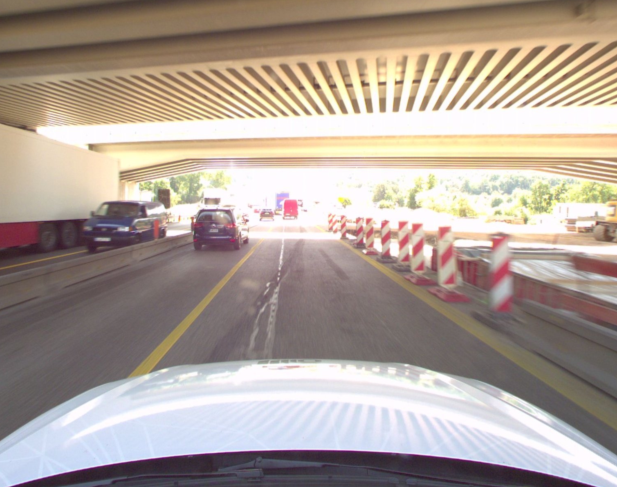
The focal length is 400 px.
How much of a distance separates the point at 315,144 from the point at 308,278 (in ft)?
74.6

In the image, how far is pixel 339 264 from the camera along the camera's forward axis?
11.3 m

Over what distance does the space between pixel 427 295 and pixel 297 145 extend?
977 inches

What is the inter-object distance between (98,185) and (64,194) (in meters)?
2.66

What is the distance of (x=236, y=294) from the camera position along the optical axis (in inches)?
289

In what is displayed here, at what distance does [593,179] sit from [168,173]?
3974cm

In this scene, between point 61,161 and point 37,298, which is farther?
point 61,161

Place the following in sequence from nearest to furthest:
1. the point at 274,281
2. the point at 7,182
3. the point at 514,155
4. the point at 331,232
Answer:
the point at 274,281
the point at 7,182
the point at 331,232
the point at 514,155

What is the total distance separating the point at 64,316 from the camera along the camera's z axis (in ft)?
18.5

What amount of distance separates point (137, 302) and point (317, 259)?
6.59 m

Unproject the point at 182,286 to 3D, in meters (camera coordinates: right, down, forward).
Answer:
(-2.61, 0.85, 8.04)

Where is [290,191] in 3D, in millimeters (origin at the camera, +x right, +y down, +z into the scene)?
(-3332, -8740, 66659)

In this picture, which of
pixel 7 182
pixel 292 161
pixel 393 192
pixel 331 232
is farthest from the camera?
pixel 292 161

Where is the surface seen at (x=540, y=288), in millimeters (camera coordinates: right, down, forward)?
(3870, 725, 7026)

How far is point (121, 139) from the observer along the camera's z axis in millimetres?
31467

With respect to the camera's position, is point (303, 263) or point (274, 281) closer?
point (274, 281)

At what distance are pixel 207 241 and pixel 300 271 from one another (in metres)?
5.13

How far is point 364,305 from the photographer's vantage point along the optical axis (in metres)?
6.47

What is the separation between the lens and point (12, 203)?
11.4 m

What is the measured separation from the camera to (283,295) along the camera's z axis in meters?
7.30

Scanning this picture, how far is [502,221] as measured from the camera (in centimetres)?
4792

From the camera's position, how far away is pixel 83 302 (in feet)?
21.3

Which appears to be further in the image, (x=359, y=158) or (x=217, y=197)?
(x=217, y=197)
